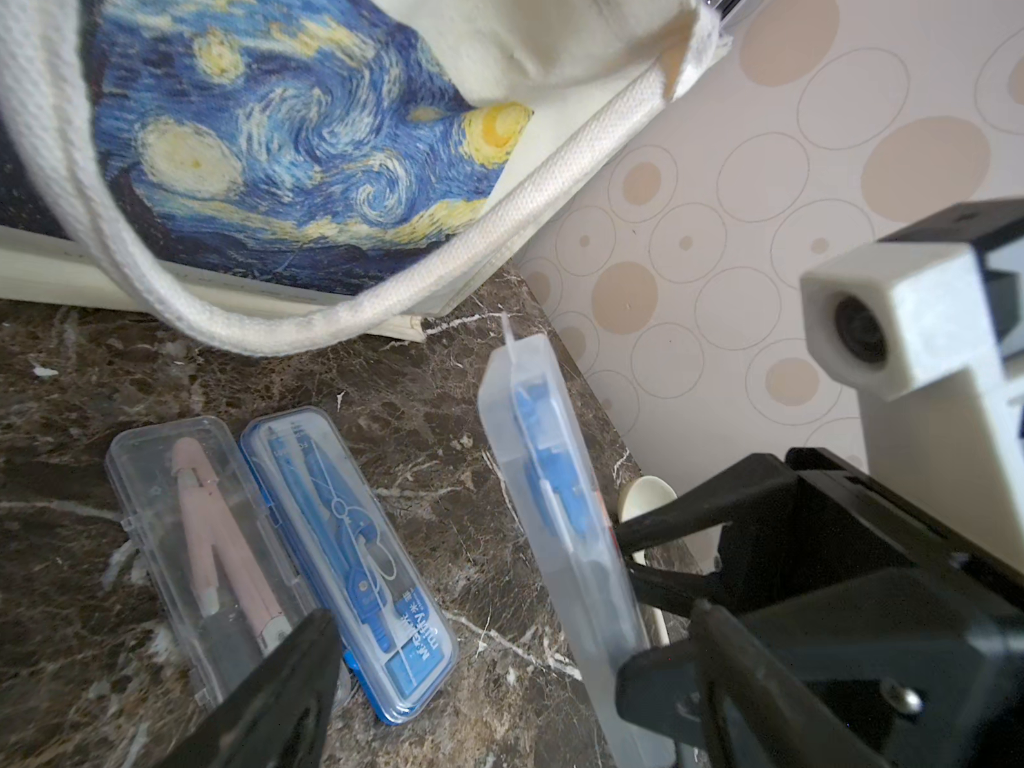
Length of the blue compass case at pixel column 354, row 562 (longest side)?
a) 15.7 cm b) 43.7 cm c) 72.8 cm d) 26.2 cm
a)
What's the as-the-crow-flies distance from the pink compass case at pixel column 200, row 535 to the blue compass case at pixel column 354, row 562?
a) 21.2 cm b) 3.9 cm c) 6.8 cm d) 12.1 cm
c)
